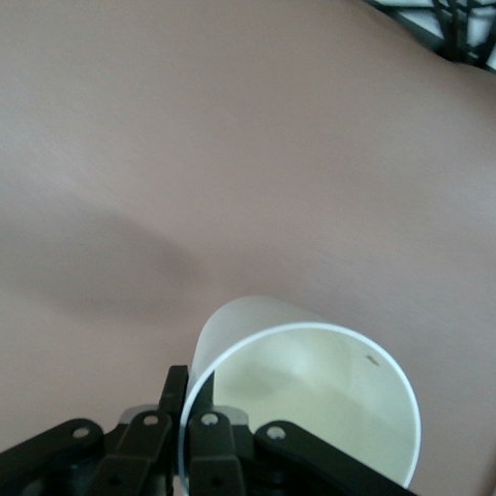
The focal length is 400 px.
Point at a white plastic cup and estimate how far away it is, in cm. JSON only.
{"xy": [281, 364], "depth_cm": 20.2}
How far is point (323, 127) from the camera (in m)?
0.286
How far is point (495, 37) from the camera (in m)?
0.295
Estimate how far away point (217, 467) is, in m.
0.090
